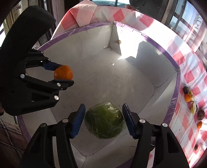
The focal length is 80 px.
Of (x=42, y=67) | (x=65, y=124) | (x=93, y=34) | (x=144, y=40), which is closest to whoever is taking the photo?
(x=65, y=124)

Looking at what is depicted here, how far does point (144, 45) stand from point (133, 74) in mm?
97

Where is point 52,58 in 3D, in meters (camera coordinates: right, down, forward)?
(-0.134, -0.073, 0.166)

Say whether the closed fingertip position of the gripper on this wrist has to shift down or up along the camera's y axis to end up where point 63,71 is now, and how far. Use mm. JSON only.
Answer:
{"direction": "up", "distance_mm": 65}

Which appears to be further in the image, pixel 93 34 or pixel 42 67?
pixel 93 34

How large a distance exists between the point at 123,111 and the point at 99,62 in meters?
0.191

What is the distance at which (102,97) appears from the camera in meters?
0.203

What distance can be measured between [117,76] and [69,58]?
153 millimetres

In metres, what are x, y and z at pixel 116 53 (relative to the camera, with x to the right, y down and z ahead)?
(0.046, -0.120, 0.276)

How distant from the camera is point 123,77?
23.3cm

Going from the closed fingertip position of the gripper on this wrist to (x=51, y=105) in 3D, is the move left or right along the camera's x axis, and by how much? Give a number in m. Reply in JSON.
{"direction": "left", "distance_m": 0.072}

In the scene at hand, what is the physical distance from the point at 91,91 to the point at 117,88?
7.0cm

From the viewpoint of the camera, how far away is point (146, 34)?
26.3 cm

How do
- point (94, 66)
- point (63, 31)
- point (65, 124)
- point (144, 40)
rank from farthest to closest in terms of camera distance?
point (94, 66)
point (144, 40)
point (63, 31)
point (65, 124)

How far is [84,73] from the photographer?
23.2 cm

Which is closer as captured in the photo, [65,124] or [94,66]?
[65,124]

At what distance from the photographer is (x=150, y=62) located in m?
0.203

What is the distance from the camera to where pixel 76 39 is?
177mm

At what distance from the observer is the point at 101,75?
0.232 metres

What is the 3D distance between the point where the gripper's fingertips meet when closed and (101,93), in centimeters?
8.0

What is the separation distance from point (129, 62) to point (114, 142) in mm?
250

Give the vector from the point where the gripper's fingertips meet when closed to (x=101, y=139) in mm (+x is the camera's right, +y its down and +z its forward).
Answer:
(-5, 88, 25)

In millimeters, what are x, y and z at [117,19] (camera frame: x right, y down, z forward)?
(51, -255, 223)

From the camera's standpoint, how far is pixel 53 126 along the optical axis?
6.6 centimetres

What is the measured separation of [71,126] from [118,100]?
15.0 cm

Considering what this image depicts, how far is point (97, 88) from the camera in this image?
0.213m
